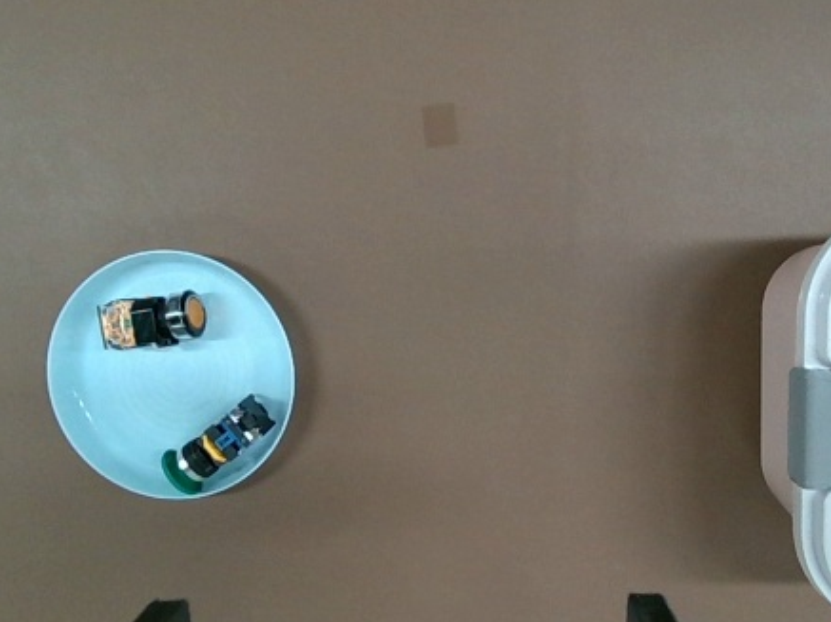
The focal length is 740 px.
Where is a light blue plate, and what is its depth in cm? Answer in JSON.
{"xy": [126, 408], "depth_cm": 55.8}
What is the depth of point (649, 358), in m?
0.539
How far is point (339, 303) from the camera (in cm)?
54.5
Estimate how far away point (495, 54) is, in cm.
52.3
